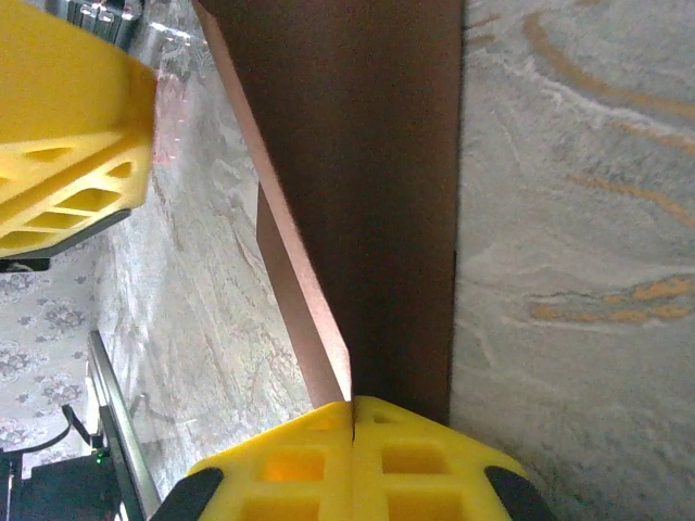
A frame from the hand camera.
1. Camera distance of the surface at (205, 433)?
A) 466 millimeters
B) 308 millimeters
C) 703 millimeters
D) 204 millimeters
D
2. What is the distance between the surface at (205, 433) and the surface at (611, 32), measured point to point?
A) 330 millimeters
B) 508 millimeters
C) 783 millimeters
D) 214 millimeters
D
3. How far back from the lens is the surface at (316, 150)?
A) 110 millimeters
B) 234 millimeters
A
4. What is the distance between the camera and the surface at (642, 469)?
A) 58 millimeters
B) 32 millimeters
A
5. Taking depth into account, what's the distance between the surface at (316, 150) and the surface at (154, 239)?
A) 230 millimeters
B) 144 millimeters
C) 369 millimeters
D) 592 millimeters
A
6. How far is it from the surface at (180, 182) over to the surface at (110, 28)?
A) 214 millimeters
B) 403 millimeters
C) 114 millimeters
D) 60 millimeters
A
